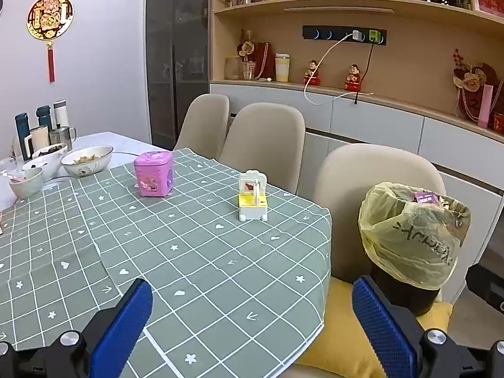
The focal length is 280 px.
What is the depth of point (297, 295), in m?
0.372
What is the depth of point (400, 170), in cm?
63.4
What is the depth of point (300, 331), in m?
0.321
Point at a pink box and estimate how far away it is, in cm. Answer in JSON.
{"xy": [155, 165], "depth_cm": 56.9}
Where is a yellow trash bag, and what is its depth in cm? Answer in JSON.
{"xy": [413, 230], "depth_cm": 46.2}
